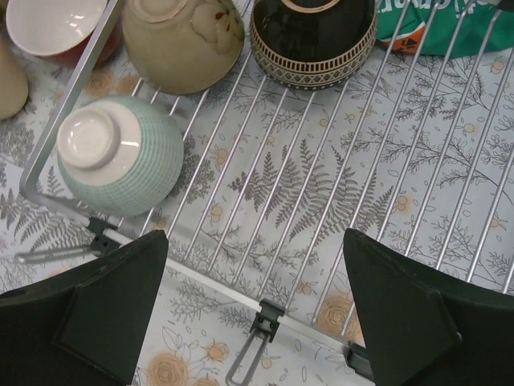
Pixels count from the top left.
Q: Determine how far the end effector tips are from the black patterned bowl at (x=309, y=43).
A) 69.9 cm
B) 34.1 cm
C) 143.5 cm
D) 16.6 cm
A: D
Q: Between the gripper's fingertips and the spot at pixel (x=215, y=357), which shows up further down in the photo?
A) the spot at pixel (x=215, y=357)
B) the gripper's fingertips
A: A
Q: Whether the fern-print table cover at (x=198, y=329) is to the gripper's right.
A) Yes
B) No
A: B
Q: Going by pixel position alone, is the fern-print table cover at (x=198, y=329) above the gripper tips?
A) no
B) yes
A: A
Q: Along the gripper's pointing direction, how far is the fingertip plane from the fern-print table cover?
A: 1.5 cm
